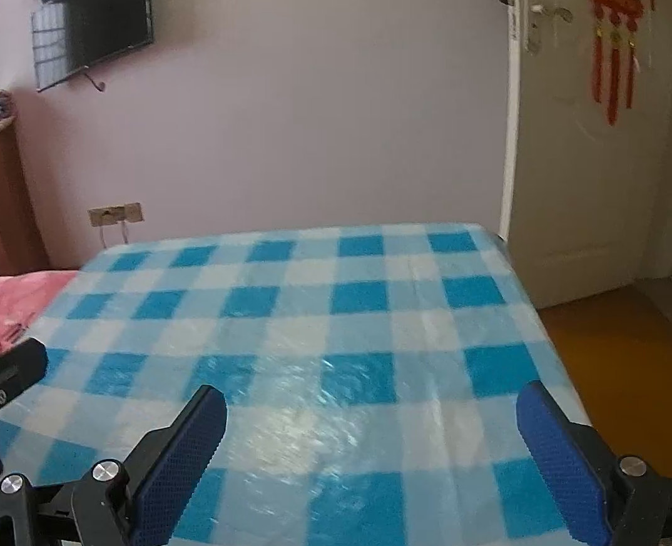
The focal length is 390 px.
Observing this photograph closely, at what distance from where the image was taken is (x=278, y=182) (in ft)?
4.939

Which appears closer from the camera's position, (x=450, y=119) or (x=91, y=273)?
(x=91, y=273)

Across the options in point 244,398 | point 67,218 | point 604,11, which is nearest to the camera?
point 244,398

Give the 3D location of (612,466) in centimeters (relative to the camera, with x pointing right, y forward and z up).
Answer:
(6.0, 6.1, -4.3)

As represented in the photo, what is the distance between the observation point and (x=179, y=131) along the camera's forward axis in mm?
1430

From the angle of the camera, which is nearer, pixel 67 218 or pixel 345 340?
pixel 345 340

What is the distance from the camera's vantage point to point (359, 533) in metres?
0.170

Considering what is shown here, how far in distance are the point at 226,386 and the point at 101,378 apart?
0.131 metres

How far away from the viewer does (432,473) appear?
19.8cm

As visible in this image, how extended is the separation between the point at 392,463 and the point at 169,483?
16.5 centimetres

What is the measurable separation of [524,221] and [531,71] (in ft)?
1.478

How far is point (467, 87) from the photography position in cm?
123.3

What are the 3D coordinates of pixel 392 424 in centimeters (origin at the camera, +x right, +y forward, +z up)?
(3.5, 23.5, -9.8)

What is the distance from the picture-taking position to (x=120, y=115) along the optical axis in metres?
1.408

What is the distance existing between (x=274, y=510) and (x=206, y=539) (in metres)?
0.045

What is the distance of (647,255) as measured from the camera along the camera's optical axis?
1.233m

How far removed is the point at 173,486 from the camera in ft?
0.251

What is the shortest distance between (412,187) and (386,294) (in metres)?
1.170

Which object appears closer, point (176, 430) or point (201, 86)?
point (176, 430)

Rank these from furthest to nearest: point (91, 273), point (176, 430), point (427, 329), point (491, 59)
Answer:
point (491, 59), point (91, 273), point (427, 329), point (176, 430)

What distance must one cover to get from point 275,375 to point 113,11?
1641 mm

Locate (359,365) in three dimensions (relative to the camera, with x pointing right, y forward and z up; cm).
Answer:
(1.7, 28.7, -7.0)

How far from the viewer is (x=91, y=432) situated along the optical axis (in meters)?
0.239
